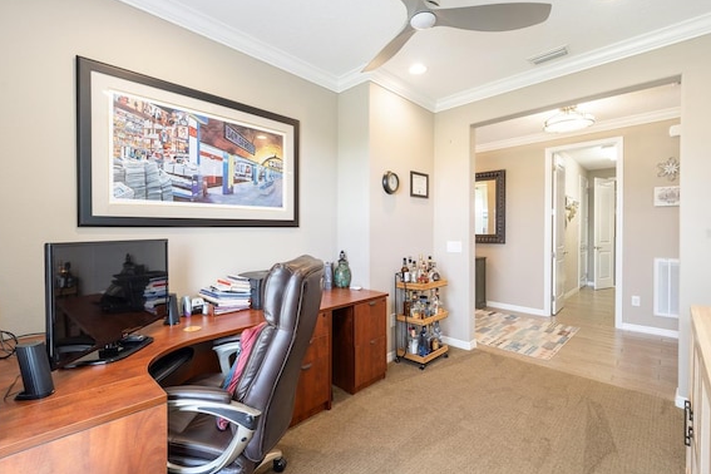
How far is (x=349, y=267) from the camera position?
3.08 m

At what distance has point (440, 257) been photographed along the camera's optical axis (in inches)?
146

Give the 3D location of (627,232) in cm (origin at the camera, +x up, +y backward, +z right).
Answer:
(6, -428, 345)

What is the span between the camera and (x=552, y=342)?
3758mm

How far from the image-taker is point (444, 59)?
2.78 m

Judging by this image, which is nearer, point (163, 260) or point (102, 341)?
point (102, 341)

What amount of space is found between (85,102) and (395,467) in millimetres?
2601

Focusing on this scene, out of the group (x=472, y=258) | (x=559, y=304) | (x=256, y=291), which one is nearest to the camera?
(x=256, y=291)

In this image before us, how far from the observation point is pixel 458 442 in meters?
2.02

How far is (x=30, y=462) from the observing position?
34.1 inches

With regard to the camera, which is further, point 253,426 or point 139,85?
point 139,85

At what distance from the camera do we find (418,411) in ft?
7.68

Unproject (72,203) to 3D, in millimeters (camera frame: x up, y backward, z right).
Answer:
(181, -1782, -1544)

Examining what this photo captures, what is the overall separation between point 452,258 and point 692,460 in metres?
2.39

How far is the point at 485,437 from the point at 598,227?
6469mm

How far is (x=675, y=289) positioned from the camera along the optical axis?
3914 mm

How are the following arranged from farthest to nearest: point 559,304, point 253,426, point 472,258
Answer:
point 559,304
point 472,258
point 253,426

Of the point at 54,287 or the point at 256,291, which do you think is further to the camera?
the point at 256,291

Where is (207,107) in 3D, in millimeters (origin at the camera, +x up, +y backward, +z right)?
(903, -2283, -1029)

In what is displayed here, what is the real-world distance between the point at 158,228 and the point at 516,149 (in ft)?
16.3

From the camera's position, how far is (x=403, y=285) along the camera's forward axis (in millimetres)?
3156

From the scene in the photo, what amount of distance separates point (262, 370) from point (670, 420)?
272 centimetres

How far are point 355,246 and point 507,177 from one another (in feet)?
11.1
